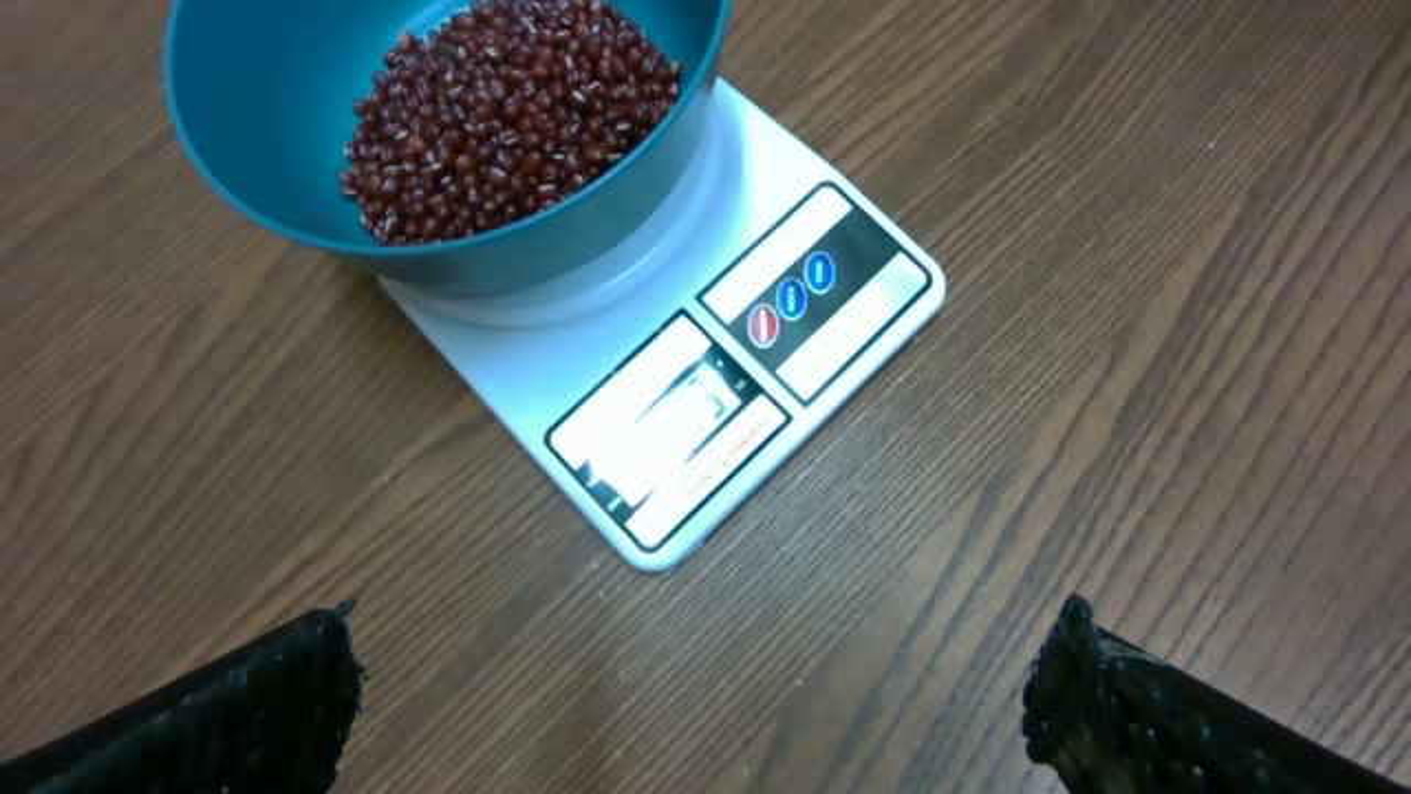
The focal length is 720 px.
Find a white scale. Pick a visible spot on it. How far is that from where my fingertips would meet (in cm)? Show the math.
Where the fingertips would meet: at (700, 652), depth ≈ 9.5 cm
White scale: at (664, 367), depth ≈ 25.2 cm
Forward = object depth − fingertip depth = 25.2 − 9.5 = 15.7 cm
Right of the fingertips ≈ -1.4 cm
Down from the fingertips ≈ -4.5 cm
Distance = √(forward² + right² + down²) = √(15.7² + (-1.4)² + (-4.5)²) = 16.4 cm
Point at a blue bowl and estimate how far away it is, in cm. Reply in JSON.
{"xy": [272, 58], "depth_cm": 23.6}
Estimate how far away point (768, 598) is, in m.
0.245
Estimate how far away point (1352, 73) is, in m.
0.283
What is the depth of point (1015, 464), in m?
0.251
